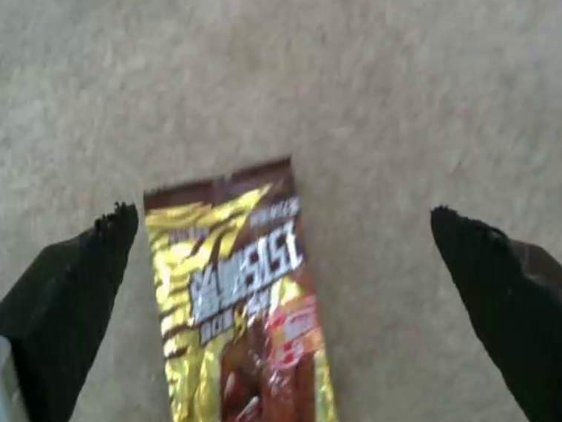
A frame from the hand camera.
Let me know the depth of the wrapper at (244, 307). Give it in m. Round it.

0.17

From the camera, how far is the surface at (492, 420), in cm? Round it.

18

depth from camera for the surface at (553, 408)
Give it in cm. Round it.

8

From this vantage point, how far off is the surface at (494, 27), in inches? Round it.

10

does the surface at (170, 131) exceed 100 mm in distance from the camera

Yes

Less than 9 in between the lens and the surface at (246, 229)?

Yes

